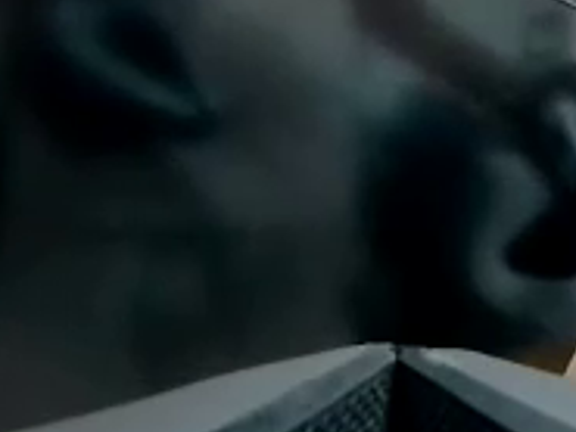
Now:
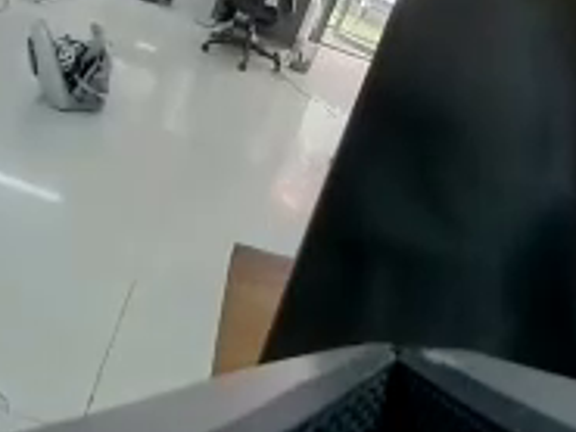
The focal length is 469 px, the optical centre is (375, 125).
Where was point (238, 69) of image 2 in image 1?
hidden
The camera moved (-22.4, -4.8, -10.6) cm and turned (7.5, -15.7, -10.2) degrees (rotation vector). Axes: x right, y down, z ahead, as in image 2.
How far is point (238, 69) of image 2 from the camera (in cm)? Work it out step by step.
Match in image 1: hidden, so can't triangulate
Depth ~ 337.5 cm
